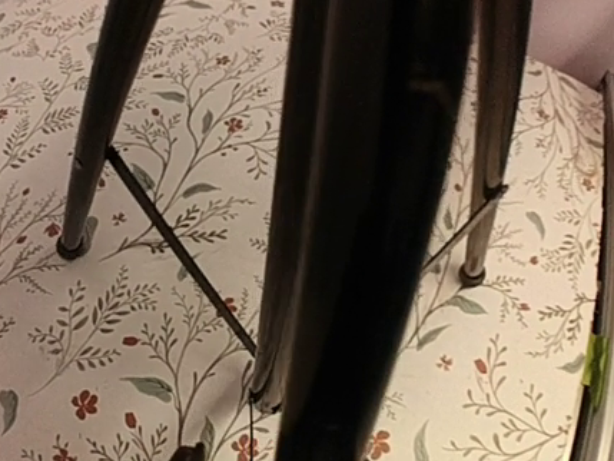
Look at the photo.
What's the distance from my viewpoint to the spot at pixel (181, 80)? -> 41.6 cm
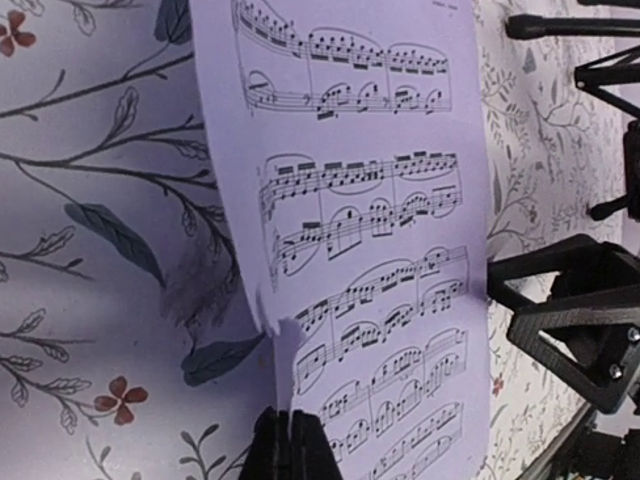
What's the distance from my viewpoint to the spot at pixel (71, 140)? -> 9.9 cm
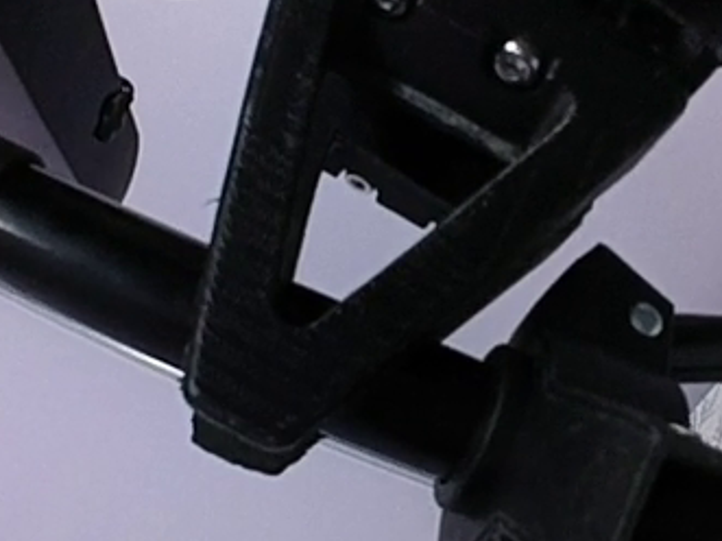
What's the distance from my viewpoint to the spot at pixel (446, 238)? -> 9.6 cm
